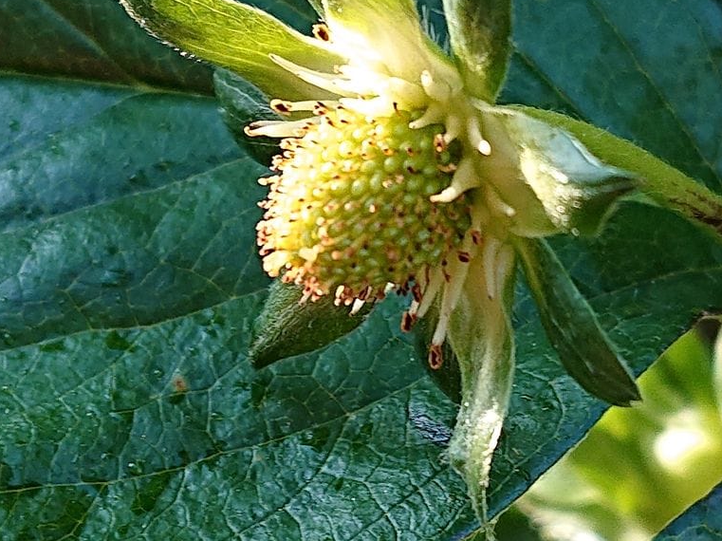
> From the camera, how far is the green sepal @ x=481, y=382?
8.2 centimeters
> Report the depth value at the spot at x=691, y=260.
9.5 centimeters
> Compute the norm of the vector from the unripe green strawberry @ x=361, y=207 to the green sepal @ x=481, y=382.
0.9 centimeters
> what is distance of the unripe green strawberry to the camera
8.3 centimeters
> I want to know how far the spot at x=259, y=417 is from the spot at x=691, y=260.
2.2 centimeters
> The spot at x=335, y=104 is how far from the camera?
8.6 centimeters
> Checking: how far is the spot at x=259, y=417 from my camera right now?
8.9 centimeters
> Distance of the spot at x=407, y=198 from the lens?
8.4 centimeters
